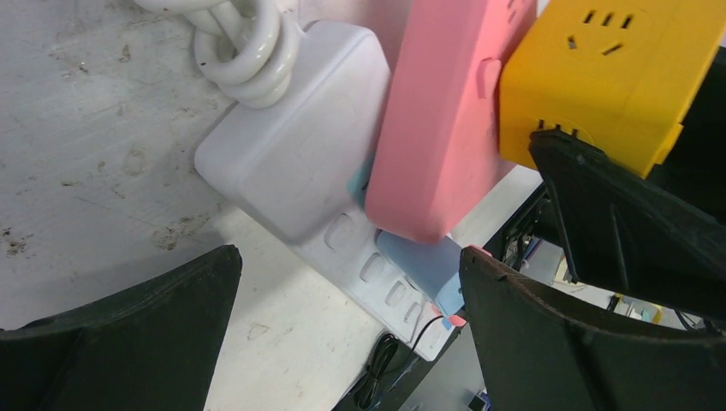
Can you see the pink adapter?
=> yep
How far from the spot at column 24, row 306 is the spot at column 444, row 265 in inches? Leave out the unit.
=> 6
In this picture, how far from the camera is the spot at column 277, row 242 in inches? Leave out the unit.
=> 7
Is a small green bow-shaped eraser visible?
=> nope
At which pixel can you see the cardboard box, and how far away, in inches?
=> no cardboard box visible
